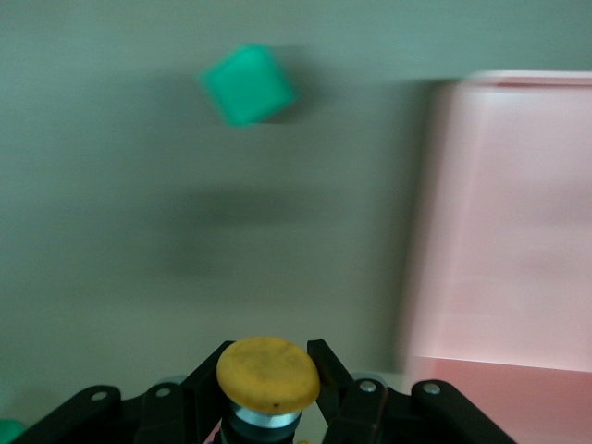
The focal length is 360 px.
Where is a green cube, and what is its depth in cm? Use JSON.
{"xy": [247, 87], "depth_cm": 27.9}
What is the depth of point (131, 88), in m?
0.34
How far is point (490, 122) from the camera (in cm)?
31.3
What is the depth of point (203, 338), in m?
0.46
